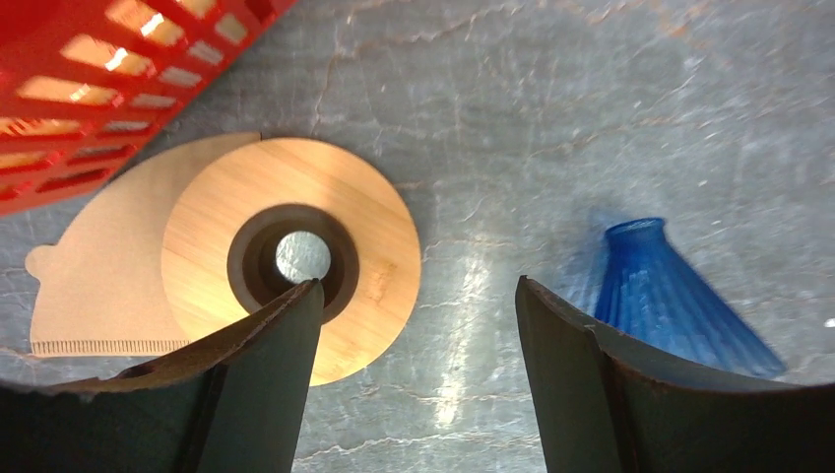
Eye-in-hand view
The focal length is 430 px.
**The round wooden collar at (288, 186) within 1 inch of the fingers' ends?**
no

